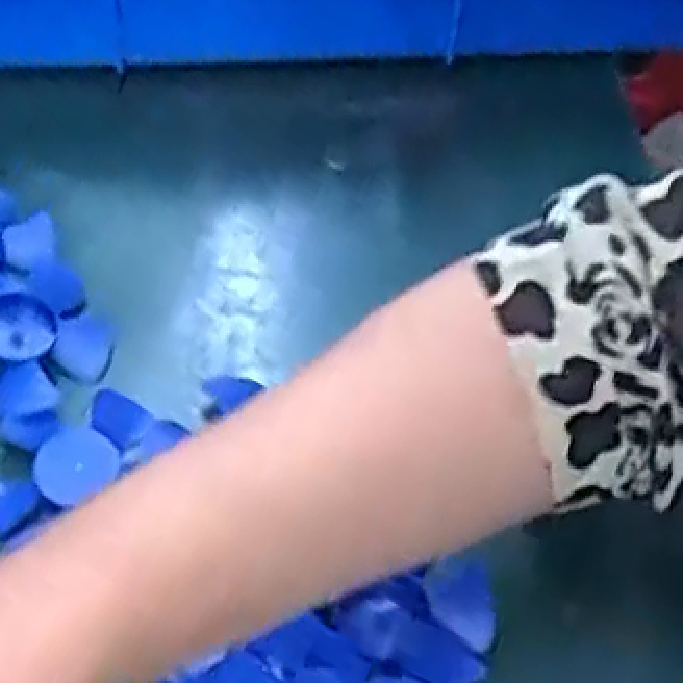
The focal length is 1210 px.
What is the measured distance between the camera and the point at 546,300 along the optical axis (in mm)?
335

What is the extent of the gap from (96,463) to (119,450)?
10 mm

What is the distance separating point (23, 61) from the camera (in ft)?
1.841

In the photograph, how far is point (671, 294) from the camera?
33.1cm

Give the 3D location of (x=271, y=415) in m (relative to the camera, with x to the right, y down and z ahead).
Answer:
(-0.018, 0.019, 0.319)

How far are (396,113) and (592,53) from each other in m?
0.100

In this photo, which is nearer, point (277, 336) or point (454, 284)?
point (454, 284)

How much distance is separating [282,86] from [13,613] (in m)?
0.358

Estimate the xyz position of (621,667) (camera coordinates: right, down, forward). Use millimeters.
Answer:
(92, 107, 414)

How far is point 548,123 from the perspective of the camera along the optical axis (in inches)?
23.51

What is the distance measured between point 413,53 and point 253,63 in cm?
7.7

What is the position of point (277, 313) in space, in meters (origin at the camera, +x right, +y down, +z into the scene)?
(-0.031, -0.014, 0.583)

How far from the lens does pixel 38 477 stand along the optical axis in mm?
437

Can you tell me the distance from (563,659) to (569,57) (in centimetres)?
29.9

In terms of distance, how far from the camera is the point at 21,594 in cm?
27.4

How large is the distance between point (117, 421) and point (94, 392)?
0.015 meters

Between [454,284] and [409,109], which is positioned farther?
[409,109]

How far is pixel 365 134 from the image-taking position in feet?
1.889

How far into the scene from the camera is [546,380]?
33.0 centimetres

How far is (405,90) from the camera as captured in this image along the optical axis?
22.85 inches
